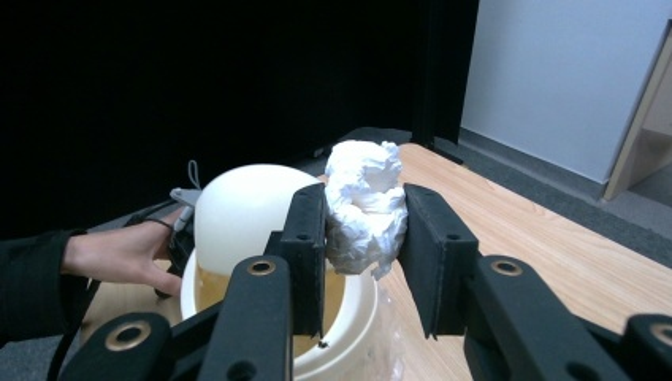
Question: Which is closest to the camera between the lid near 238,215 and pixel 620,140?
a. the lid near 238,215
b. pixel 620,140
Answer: a. the lid near 238,215

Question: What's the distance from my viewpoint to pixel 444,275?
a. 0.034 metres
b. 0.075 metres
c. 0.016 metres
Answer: b. 0.075 metres

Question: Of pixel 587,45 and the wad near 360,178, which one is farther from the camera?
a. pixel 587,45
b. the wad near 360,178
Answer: a. pixel 587,45

